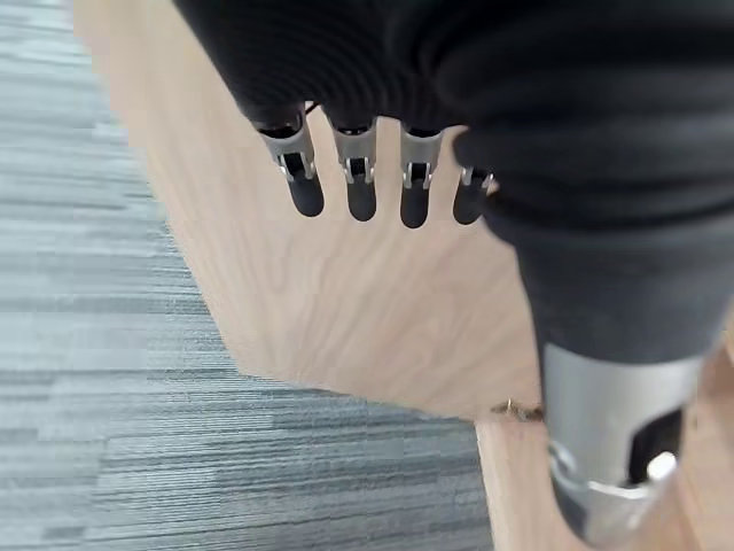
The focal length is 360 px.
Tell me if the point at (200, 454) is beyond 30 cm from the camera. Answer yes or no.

Yes.

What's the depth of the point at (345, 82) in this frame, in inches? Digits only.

2.9

